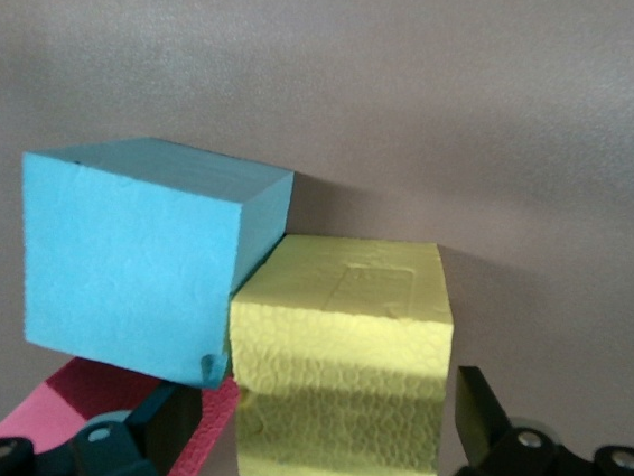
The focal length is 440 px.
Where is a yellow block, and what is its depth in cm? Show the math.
Location: (342, 332)
Endpoints: (233, 361), (449, 361)
Span in pixels = 449 - 233 = 216 px
Actual span ≈ 5.8 cm
Distance from the camera = focal length * actual span / span in pixels = 440 * 5.8 / 216 = 11.8 cm
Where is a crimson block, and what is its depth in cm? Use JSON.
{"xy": [78, 393], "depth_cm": 13.7}
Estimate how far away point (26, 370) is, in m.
0.206
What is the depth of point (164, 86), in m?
0.163
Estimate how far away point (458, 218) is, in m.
0.165
